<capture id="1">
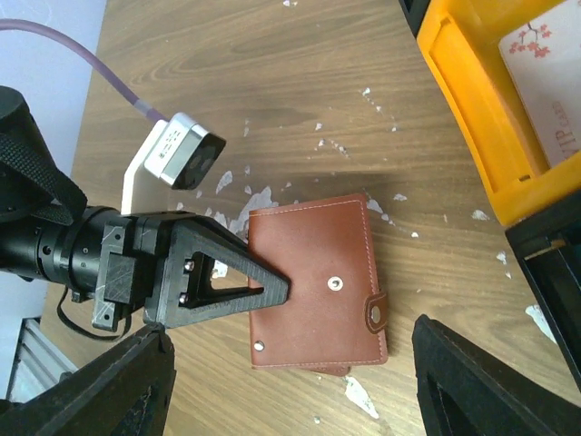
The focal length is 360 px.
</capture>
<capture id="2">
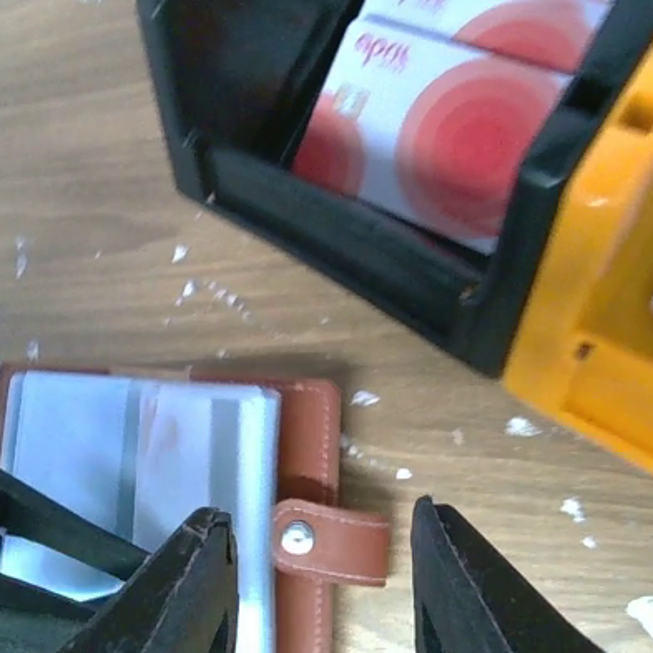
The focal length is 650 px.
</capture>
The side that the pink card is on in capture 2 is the right.
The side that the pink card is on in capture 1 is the right.
